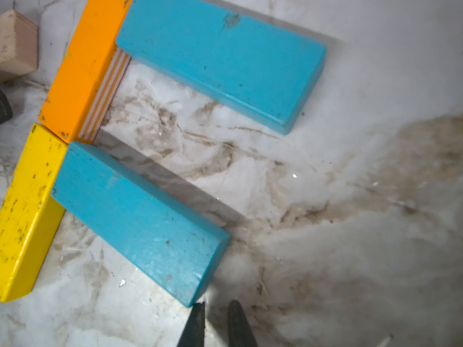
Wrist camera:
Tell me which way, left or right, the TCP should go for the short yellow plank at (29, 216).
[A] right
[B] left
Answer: B
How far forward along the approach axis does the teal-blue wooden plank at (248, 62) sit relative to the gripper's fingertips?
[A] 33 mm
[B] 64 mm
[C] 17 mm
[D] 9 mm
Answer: A
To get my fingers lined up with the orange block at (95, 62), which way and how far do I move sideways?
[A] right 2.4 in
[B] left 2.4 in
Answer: B
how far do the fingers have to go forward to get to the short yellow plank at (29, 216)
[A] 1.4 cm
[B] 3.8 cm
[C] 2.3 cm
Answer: B
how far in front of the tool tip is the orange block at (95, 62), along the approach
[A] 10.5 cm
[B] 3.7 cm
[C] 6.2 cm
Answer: C
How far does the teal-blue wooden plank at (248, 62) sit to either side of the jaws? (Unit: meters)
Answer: Right 0.011 m
